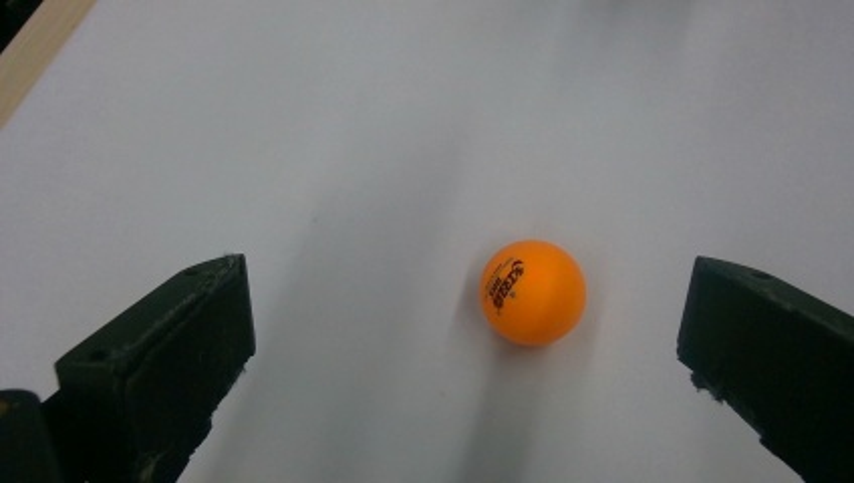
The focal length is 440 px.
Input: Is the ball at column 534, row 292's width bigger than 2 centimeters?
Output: yes
